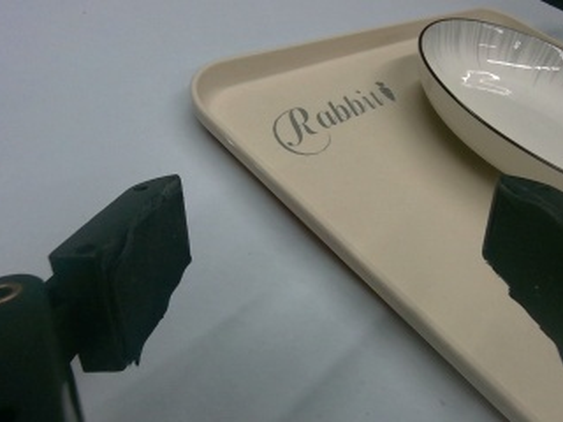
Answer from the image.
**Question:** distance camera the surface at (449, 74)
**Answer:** 264 mm

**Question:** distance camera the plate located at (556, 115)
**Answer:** 264 mm

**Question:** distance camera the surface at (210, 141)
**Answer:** 172 mm

